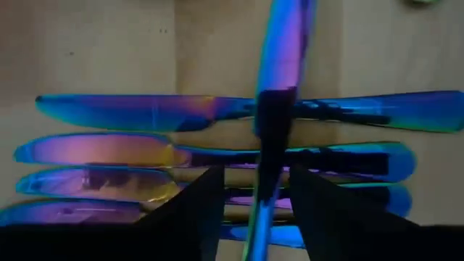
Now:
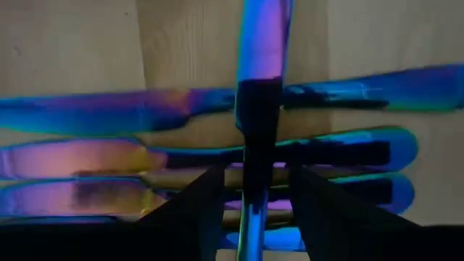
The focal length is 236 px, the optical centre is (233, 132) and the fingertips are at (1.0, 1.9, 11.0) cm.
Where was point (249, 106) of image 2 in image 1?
[265, 113]
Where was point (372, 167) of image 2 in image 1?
[373, 176]
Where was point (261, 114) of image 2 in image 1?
[276, 124]
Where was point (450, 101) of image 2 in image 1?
[450, 123]
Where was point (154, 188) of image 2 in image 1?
[176, 181]
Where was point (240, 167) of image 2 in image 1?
[254, 168]
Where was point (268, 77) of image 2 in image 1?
[285, 88]
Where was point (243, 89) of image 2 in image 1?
[261, 98]
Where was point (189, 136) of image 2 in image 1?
[212, 138]
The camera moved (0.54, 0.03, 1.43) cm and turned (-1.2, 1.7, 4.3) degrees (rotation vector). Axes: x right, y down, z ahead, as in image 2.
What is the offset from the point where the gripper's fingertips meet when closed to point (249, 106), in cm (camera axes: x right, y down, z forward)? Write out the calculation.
In image 1: (265, 113)
Lens distortion: small
With the camera's turn undone = (265, 113) rotated by (1.2, -1.7, -4.3) degrees = (256, 106)
Parallax in x = 256 − 249 = 7 px, too small to triangulate
Estimated depth ≈ 10.7 cm
Right of the camera = (x − centre x) × depth / focal length = (249 − 233) × 10.7 / 236 = 0.7 cm
Down from the camera = (y − centre y) × depth / focal length = (106 − 132) × 10.7 / 236 = -1.2 cm
From the fingertips = (right, down, depth) − fingertips = (0.7, -1.2, 10.7) − (1.0, 1.9, 11.0) = (-0.3, -3.1, -0.3) cm
Would closing now pinch that exact spot? no
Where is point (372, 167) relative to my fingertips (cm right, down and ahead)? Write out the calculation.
In image 1: (373, 176)
Lens distortion: small
With the camera's turn undone = (373, 176) rotated by (1.2, -1.7, -4.3) degrees = (366, 160)
Parallax in y = 160 − 167 = -7 px, too small to triangulate
Estimated depth ≈ 11.1 cm
Right of the camera = (x − centre x) × depth / focal length = (372 − 233) × 11.1 / 236 = 6.5 cm
Down from the camera = (y − centre y) × depth / focal length = (167 − 132) × 11.1 / 236 = 1.6 cm
From the fingertips = (right, down, depth) − fingertips = (6.5, 1.6, 11.1) − (1.0, 1.9, 11.0) = (5.5, -0.3, 0.1) cm
Would closing now pinch that exact spot? no
